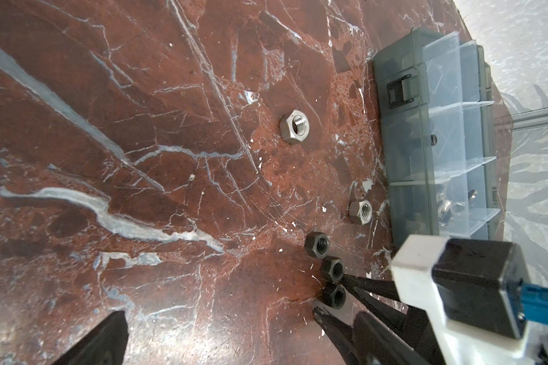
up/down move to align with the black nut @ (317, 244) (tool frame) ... 4.5 cm down
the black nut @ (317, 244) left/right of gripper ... Right
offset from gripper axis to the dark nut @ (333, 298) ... 8.9 cm right; 8.9 cm down
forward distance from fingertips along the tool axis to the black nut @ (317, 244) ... 11.2 cm
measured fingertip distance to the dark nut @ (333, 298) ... 15.5 cm
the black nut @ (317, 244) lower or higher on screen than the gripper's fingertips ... Higher
